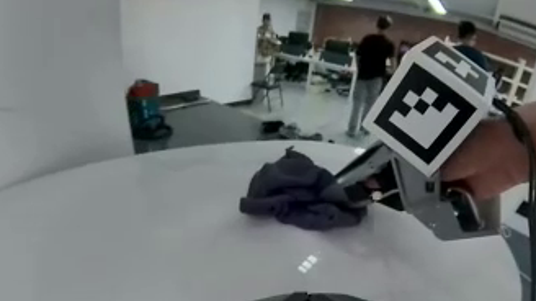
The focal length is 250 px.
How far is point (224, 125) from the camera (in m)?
2.480
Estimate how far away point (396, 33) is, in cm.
495.9
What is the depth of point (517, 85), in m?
4.151
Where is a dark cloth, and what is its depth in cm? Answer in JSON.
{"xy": [293, 190], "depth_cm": 26.7}
